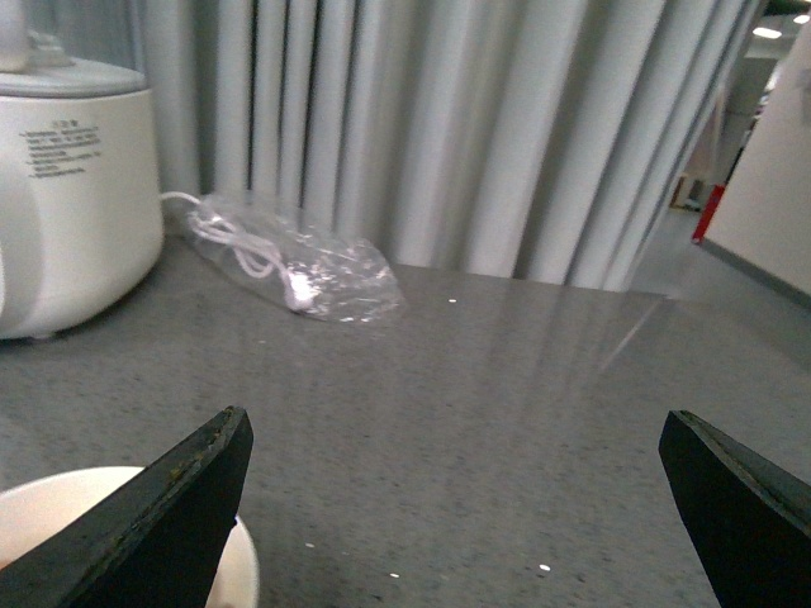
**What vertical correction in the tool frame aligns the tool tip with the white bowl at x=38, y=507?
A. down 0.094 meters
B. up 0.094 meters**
A

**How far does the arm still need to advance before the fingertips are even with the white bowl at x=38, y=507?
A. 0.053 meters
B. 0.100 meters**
A

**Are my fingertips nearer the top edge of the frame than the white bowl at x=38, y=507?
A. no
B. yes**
B

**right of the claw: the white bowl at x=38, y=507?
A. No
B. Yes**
A

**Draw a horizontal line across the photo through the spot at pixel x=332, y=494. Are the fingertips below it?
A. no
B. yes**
A

